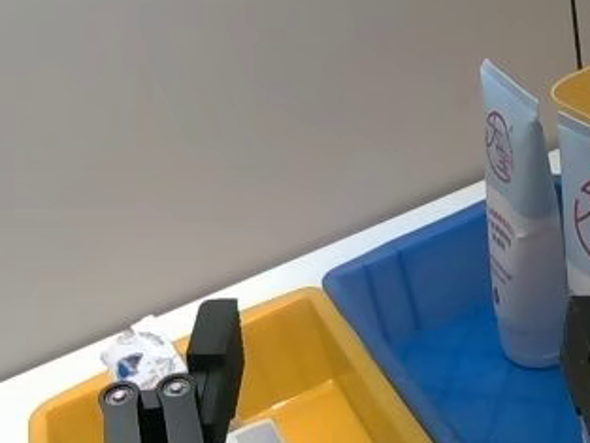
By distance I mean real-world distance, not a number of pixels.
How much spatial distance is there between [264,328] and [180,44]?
0.711ft

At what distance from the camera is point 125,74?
531 mm

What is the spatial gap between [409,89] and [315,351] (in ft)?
0.860

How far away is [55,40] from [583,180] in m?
0.356

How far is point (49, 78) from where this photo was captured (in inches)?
20.22

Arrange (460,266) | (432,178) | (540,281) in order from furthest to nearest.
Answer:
(432,178) → (460,266) → (540,281)

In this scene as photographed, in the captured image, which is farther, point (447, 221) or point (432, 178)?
point (432, 178)

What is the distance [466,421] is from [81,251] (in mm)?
313

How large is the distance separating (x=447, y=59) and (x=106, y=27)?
0.281 meters

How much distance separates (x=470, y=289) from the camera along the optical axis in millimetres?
500

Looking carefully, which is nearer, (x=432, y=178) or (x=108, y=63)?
(x=108, y=63)

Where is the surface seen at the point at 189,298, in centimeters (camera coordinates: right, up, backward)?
(-8.6, -6.5, -62.8)

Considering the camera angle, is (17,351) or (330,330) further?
(17,351)

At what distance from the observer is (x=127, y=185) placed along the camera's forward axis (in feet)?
1.854

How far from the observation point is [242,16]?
21.50 inches

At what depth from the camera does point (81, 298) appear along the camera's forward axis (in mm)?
590

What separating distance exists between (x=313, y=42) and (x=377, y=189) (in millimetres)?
146

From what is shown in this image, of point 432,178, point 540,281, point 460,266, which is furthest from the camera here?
point 432,178

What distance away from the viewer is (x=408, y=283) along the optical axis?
0.483 meters

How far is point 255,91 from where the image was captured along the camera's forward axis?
1.882 feet

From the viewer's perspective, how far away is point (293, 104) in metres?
0.591

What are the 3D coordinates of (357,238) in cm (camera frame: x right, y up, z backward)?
(5.5, -1.5, -64.4)

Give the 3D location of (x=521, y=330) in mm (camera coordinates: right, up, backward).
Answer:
(135, -65, -429)
